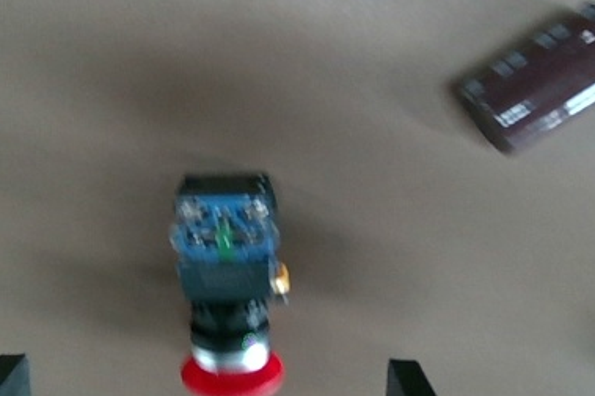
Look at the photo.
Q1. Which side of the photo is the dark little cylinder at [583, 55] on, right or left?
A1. Right.

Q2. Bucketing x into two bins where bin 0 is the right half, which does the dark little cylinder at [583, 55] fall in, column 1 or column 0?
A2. Column 0.

